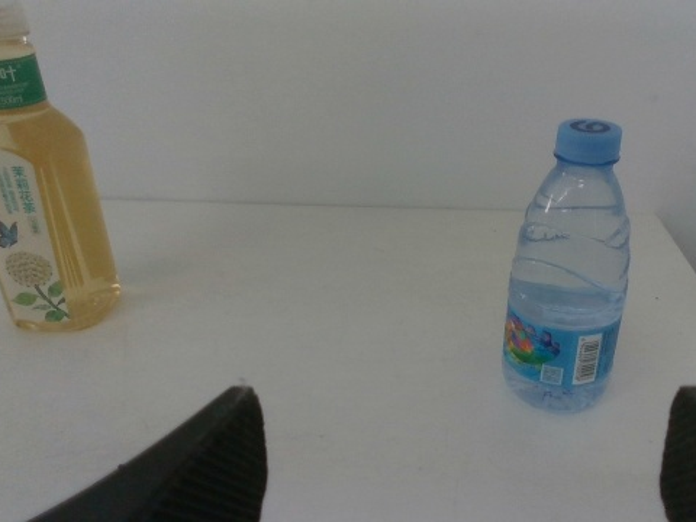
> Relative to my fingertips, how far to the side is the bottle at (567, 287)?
Right: 2.6in.
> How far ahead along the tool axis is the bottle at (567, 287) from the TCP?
About 8.5in.
